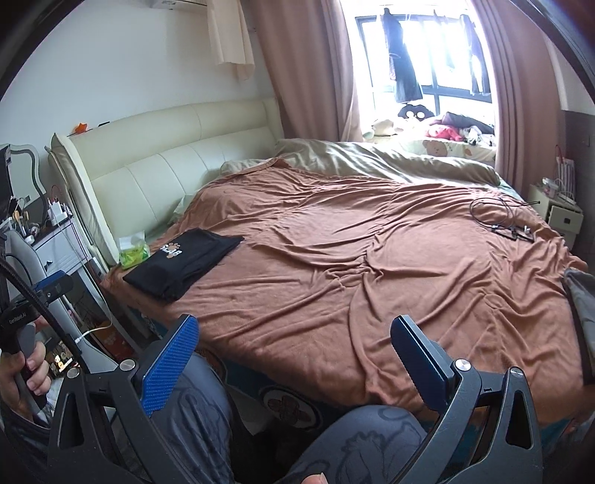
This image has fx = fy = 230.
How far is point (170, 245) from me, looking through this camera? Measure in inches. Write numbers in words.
Thirty-two inches.
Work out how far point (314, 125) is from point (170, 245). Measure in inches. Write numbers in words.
Fifty-eight inches.
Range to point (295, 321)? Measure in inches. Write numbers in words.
Eighteen inches.
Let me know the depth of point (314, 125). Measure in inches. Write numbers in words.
Sixty-seven inches.
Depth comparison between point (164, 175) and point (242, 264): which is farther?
Point (164, 175).
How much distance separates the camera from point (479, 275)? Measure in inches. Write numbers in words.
Seventeen inches.
